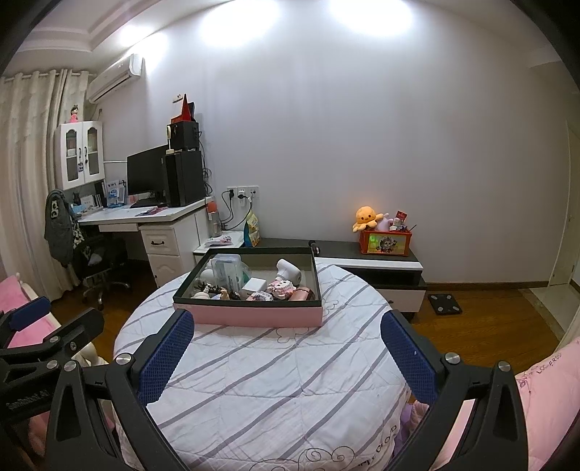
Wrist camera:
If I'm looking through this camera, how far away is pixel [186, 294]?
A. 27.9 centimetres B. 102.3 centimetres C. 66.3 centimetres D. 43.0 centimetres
D
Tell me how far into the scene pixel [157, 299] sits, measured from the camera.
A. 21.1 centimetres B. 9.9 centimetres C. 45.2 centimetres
C
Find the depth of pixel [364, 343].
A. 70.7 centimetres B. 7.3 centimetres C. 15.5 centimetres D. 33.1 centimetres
D
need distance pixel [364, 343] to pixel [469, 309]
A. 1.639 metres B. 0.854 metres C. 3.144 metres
A
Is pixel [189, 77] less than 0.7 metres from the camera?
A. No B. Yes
A
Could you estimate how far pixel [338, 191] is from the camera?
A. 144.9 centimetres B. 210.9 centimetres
A
